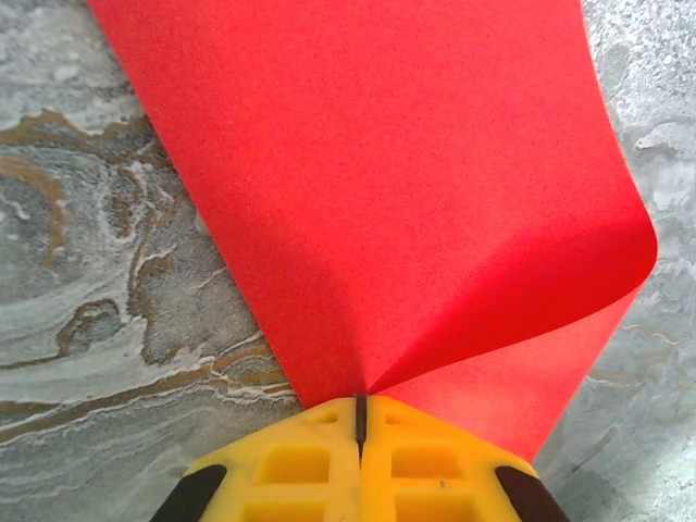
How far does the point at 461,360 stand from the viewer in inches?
4.03

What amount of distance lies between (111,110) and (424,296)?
6.7 centimetres

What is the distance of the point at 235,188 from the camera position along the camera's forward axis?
0.070 metres

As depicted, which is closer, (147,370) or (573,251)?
(147,370)

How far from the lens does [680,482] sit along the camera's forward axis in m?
0.190

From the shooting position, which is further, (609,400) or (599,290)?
(609,400)

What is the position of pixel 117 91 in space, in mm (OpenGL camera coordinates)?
(-34, 24, -60)

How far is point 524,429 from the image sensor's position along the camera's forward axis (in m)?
0.117

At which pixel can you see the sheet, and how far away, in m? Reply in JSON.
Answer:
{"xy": [370, 196], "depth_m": 0.083}

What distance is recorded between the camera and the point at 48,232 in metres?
0.060

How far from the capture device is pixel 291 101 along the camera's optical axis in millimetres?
71

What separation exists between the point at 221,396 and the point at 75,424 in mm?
23

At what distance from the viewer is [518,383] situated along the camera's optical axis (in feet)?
0.370

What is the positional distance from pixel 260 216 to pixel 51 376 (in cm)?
4.0

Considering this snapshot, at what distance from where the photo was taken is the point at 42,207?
0.059 meters

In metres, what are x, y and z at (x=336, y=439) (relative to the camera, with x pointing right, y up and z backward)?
(-0.003, -0.030, -0.071)

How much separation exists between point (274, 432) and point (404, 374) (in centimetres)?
3.4

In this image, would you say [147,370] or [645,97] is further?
[645,97]
